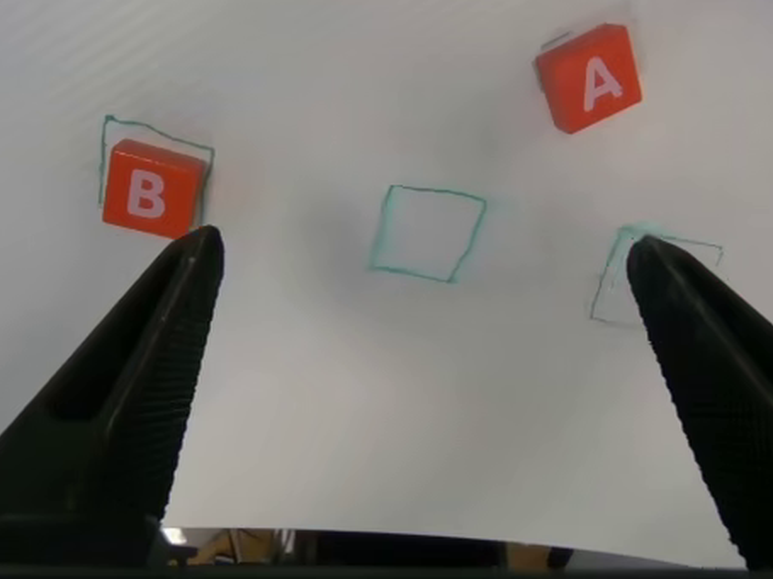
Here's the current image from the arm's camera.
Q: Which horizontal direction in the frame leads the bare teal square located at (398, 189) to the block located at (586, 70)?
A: Right
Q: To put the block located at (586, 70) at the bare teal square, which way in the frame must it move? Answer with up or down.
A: Down
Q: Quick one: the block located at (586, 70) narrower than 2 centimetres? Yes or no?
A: No
